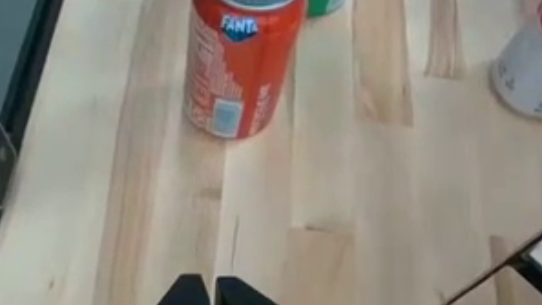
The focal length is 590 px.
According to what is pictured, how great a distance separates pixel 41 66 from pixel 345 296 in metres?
0.271

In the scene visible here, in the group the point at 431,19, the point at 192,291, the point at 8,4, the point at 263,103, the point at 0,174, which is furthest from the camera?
the point at 8,4

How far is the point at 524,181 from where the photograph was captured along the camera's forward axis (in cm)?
44.4

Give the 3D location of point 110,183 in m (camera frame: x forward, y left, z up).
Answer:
(0.386, 0.107, -0.020)

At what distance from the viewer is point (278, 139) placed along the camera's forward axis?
428 mm

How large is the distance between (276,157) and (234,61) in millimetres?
95

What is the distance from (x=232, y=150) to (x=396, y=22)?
0.609ft

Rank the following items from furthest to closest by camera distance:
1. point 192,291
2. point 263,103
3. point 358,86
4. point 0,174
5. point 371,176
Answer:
1. point 358,86
2. point 371,176
3. point 263,103
4. point 0,174
5. point 192,291

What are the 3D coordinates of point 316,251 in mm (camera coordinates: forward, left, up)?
(387, -28, -63)

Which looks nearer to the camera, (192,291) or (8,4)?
(192,291)

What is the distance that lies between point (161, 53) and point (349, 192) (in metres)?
0.174

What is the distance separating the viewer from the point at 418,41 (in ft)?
1.645

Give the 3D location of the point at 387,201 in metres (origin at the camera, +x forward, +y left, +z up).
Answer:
(0.417, -0.076, -0.034)

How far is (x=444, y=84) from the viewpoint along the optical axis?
1.577ft

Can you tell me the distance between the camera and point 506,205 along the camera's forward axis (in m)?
0.431

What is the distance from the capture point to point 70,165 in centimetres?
38.8

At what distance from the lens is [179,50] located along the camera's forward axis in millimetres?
457

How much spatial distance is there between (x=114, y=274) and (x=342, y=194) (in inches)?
6.36

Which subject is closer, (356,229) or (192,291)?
(192,291)

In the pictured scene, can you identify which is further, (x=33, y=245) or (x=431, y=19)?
(x=431, y=19)

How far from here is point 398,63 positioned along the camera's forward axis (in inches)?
19.10

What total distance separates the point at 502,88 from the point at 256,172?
195mm

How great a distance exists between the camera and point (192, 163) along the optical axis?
0.406 metres
